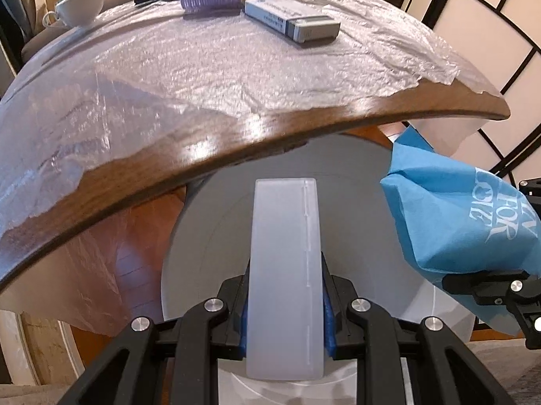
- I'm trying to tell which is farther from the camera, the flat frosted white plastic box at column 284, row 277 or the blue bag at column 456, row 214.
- I think the blue bag.
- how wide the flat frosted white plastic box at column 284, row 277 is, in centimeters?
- Something like 2.5 cm.
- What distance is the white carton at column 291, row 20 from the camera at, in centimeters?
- It's 16.0 cm away.
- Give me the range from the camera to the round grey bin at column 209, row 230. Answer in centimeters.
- Around 17.7 cm.
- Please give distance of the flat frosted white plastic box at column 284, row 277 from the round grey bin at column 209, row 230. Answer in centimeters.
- Straight line: 11.4 cm.
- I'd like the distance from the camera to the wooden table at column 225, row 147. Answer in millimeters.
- Estimated at 113 mm.
